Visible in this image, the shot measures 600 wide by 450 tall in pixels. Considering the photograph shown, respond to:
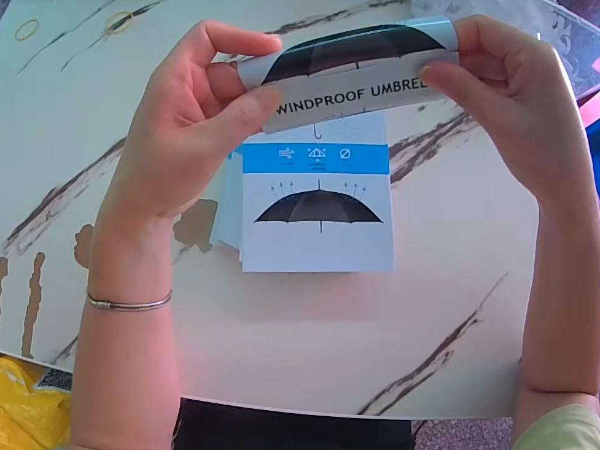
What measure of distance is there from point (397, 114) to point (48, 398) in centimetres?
42.4

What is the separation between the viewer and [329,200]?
302mm

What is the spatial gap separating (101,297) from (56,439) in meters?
0.166

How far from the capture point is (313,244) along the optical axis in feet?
0.956

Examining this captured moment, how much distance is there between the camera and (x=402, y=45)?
179 millimetres

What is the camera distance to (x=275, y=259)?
28.7 centimetres

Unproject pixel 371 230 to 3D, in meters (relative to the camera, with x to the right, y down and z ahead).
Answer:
(0.058, 0.003, 0.299)

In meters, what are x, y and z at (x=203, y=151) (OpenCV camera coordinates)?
(-0.047, -0.037, 0.181)

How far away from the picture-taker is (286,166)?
0.996 ft

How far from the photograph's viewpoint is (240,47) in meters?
0.180

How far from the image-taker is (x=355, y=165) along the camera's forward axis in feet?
1.014

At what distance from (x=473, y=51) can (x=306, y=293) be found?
0.218 meters

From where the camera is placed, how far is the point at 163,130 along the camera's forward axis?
0.178 meters

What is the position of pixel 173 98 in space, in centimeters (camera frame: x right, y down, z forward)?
(-6.0, -6.5, 17.5)

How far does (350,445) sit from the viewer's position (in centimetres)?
37.7

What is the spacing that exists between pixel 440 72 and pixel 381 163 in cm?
13.4

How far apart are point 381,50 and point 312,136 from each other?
136 mm
